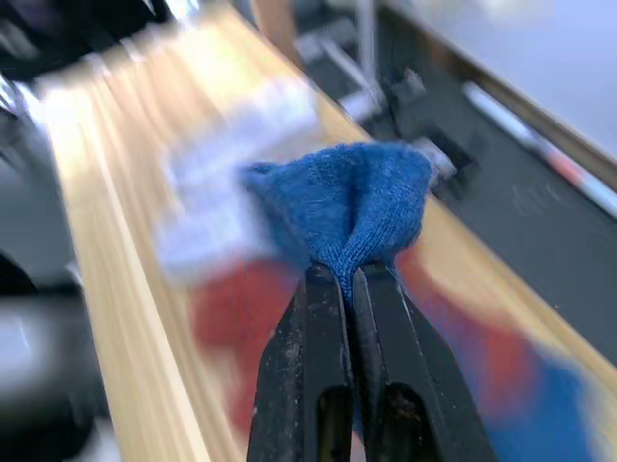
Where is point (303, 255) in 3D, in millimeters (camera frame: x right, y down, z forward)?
(-2, 7, 101)

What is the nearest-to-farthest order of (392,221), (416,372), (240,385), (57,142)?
(416,372)
(392,221)
(240,385)
(57,142)

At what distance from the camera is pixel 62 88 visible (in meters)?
0.49

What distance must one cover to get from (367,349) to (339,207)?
4.6 cm

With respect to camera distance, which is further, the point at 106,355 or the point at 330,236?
the point at 106,355

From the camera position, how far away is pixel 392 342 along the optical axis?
2.56 inches

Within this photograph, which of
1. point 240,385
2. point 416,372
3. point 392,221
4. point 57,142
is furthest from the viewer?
point 57,142

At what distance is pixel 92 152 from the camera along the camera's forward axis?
0.40 metres

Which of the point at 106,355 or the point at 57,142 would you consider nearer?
the point at 106,355

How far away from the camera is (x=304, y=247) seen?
100mm

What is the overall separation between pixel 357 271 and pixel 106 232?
0.30 metres

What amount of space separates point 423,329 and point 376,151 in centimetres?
6.3

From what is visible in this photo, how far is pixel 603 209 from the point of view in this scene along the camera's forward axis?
1003 mm

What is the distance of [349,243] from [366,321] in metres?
0.03

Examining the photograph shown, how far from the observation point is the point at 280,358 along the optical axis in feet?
0.21

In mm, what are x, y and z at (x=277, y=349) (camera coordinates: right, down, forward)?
(-6, 22, 67)

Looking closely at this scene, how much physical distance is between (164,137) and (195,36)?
209mm

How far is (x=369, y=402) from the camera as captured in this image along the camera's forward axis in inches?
2.48

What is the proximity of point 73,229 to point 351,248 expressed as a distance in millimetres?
319

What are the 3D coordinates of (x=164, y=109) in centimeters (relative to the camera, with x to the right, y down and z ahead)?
(-16.3, -13.5, 42.1)

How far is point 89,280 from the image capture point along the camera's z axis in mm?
292

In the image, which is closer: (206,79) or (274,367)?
(274,367)

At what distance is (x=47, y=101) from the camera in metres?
0.47
